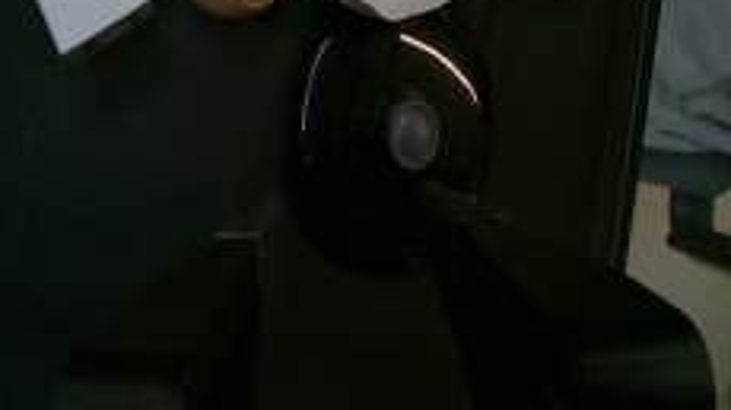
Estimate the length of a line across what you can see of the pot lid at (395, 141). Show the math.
Physical size: about 10.3 cm
Edge pixels: (293, 141), (491, 141)
Size in pixels = 491 - 293 = 198 px
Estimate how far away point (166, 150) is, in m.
0.228
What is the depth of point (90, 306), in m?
0.225
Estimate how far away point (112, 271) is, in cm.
22.7
